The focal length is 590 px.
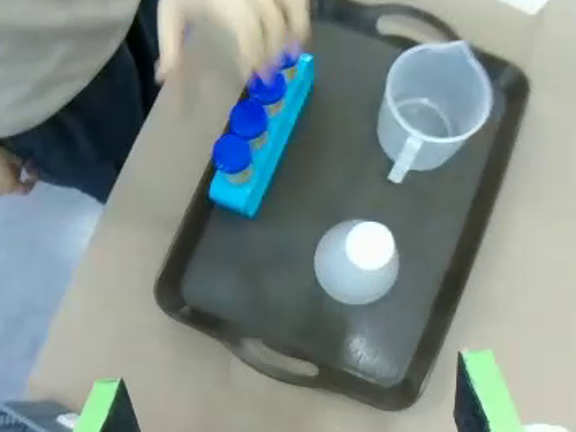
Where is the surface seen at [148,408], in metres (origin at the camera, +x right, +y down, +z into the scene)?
(-0.144, 0.201, 0.579)

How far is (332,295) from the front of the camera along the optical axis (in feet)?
1.873

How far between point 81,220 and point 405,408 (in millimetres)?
1255

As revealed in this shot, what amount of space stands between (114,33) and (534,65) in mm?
494

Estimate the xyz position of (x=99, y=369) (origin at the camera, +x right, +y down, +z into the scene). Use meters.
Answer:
(-0.198, 0.164, 0.588)

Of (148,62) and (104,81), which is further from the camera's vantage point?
(148,62)

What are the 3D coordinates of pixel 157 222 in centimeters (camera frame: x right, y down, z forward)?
(-13.8, 0.7, 61.5)

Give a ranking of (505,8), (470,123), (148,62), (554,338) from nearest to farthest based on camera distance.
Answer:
(470,123) → (554,338) → (505,8) → (148,62)

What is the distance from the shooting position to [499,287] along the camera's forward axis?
1.936 ft

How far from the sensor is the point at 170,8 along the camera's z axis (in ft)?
1.458

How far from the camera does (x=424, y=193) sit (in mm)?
606

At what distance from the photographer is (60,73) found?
62.1 cm

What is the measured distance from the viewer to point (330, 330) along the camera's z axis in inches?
23.02

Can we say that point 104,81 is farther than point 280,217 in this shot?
Yes

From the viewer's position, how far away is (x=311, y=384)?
1.801ft

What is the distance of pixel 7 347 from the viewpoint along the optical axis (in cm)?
150.9

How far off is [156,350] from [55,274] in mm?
1085

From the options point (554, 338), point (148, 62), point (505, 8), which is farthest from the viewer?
point (148, 62)

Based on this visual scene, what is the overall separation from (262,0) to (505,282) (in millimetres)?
376

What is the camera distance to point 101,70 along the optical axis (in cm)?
67.3

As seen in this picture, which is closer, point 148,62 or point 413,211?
point 413,211

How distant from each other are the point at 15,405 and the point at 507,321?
0.499 metres

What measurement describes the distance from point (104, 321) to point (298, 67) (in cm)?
33.3
